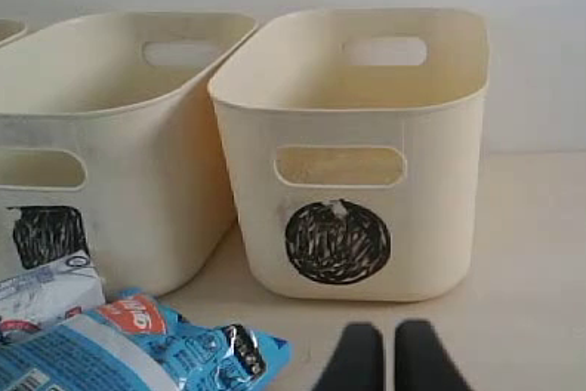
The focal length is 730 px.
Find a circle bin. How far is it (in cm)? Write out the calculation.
Position in the image: (298, 119)
Edges: (225, 154), (478, 154)
Size in pixels = 478 - 225 = 253 px
True size ~ 15.7 cm
Depth = focal length * true size / size in pixels = 730 * 15.7 / 253 = 45.3 cm
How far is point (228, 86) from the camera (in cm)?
47.9
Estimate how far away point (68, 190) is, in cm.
45.1
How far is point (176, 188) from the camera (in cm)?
47.9
